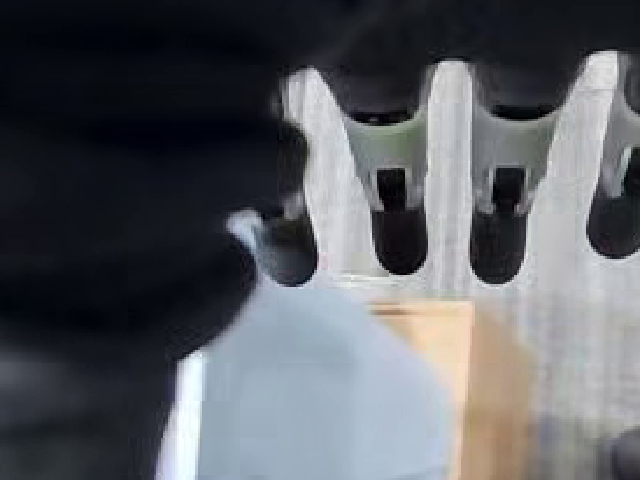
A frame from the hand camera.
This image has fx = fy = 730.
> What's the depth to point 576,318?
The depth is 63.3 centimeters.
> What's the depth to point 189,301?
The depth is 7.3 centimeters.
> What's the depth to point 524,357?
The depth is 62.4 centimeters.
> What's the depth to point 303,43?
The depth is 7.2 centimeters.
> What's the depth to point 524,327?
The depth is 65.1 centimeters.
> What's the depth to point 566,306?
The depth is 63.9 centimeters.
